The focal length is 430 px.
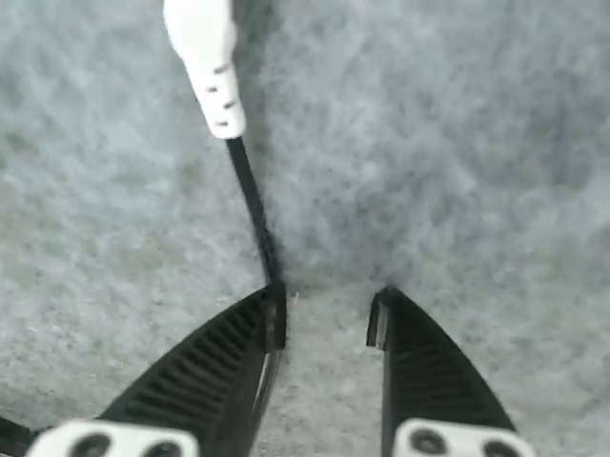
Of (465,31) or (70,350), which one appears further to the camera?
(70,350)

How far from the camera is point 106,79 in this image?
90 mm

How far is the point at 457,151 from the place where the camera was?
0.297 ft

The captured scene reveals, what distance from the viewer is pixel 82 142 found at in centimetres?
10.0

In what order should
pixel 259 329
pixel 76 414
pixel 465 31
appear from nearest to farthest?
pixel 465 31, pixel 259 329, pixel 76 414

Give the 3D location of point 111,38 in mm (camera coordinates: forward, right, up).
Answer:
(84, -40, 37)

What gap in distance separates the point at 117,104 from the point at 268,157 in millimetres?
34

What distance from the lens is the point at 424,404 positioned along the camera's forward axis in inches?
3.32

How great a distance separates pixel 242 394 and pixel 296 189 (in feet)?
0.15

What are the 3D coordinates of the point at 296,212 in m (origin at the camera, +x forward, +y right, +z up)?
(0.105, -0.004, 0.004)

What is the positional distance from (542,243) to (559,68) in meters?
0.04

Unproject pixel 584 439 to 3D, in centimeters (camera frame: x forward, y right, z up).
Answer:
(15.1, 9.5, -7.4)

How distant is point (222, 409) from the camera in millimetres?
82

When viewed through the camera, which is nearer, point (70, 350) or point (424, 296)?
point (424, 296)

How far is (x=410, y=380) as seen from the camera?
90 millimetres

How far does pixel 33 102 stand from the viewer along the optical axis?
0.311 ft

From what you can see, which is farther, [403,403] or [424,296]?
[424,296]

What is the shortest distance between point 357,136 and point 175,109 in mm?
39

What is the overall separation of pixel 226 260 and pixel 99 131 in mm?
44

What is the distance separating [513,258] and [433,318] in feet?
0.09

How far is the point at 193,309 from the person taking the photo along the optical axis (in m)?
0.13

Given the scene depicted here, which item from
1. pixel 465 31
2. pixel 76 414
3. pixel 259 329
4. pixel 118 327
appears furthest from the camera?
pixel 76 414

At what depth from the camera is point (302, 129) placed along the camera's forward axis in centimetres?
9.1
